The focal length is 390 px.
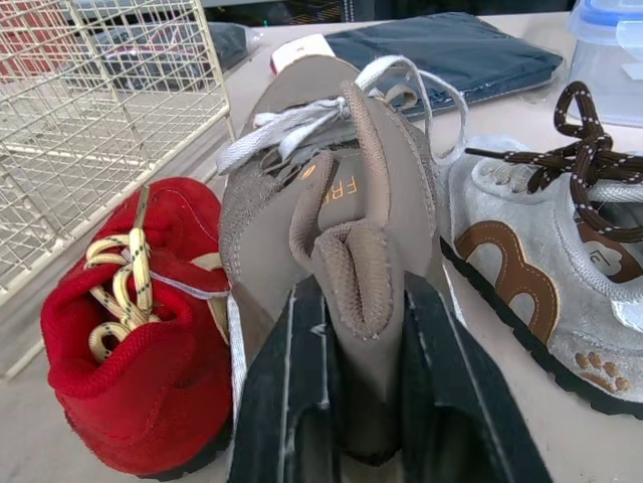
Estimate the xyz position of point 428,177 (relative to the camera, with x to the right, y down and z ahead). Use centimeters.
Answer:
(3.3, -2.1, 11.9)

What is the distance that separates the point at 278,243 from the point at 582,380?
130mm

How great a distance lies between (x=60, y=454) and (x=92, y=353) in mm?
61

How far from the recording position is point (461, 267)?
0.679 ft

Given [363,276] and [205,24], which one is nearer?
[363,276]

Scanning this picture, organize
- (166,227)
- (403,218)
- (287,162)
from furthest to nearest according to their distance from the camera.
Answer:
(166,227) → (287,162) → (403,218)

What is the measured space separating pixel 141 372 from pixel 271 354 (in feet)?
0.265

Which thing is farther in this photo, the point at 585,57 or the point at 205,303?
the point at 585,57

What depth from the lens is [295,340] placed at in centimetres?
6.2

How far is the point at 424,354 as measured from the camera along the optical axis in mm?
60

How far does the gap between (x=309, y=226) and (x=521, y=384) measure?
0.388 feet

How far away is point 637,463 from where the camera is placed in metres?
0.134

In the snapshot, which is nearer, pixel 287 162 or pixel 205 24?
pixel 287 162

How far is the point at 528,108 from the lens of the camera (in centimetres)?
32.1

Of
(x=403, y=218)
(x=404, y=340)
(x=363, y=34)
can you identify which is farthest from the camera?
(x=363, y=34)

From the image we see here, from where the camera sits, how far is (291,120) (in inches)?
5.50

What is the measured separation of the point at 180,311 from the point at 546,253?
5.42 inches

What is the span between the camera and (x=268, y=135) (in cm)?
14.2

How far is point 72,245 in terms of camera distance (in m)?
0.247

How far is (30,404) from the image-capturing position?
182 mm

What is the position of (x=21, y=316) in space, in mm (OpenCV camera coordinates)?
(-170, 40, 220)

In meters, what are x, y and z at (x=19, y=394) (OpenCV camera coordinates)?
(-0.145, 0.072, 0.187)

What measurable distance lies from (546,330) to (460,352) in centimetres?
11.7
